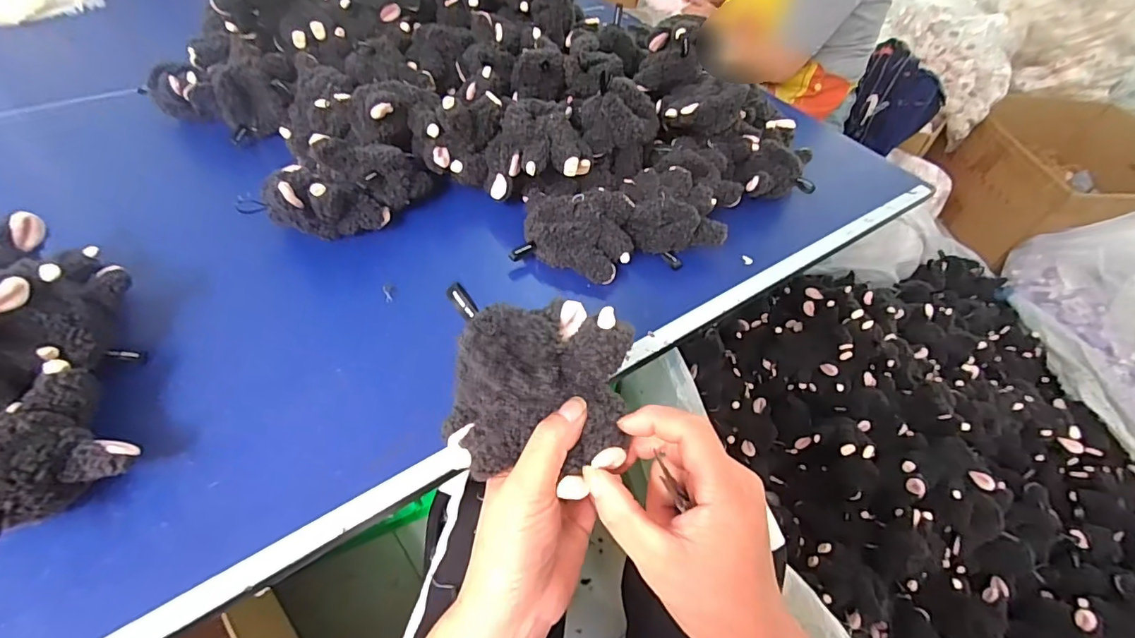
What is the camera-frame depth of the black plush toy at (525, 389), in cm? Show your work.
Opposite edges: (444, 435), (627, 436)
Physical size across the line of sight ≈ 10.8 cm
Apparent size = √((627 - 444)² + (436 - 435)²) = 183 px
Focal length ≈ 500 px
Depth = focal length · physical size / apparent size = 500 · 10.8 / 183 = 29.5 cm
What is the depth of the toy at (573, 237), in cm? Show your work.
Opposite edges: (511, 253), (632, 253)
Physical size across the line of sight ≈ 13.5 cm
Apparent size = 632 - 511 = 121 px
Depth = focal length · physical size / apparent size = 500 · 13.5 / 121 = 55.8 cm
